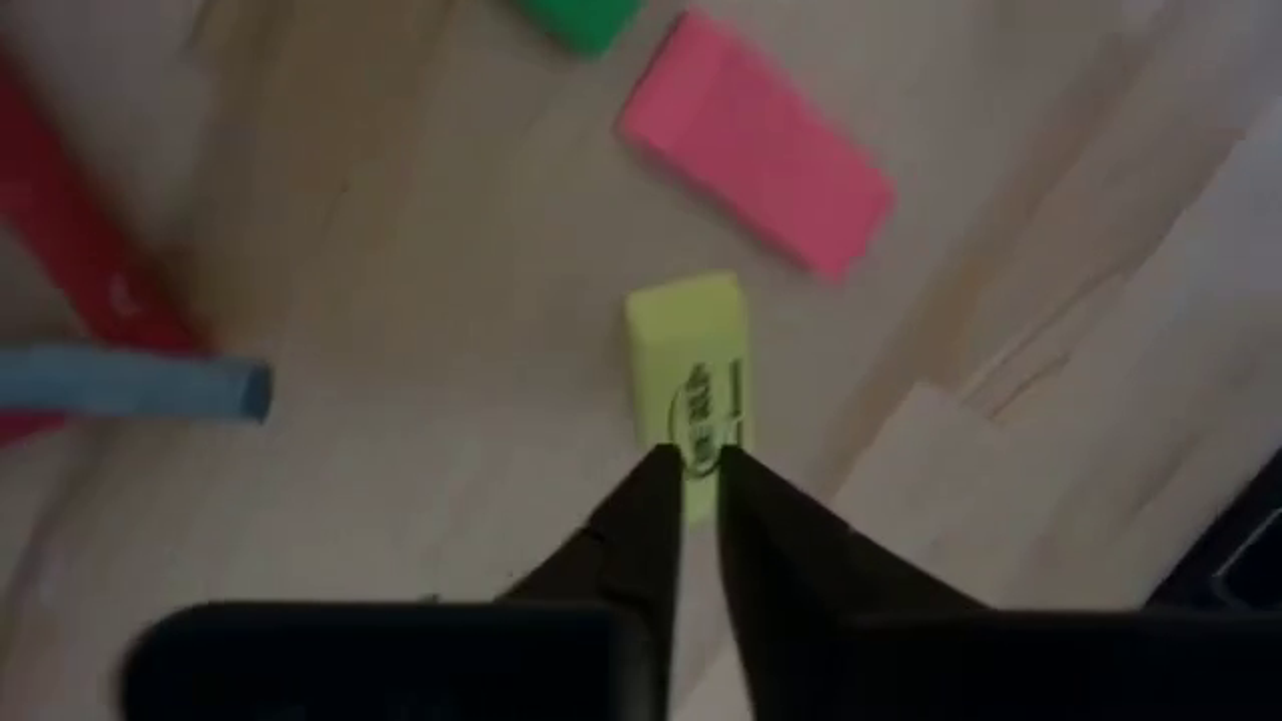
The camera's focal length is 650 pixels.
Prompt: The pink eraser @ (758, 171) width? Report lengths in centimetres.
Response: Around 2.1 cm across.

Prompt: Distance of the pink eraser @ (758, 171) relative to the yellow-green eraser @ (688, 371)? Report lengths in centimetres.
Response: I get 3.7 cm.

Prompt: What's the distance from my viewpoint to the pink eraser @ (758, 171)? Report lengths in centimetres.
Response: Roughly 10.7 cm.

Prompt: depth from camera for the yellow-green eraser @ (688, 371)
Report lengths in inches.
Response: Its depth is about 4.8 in.

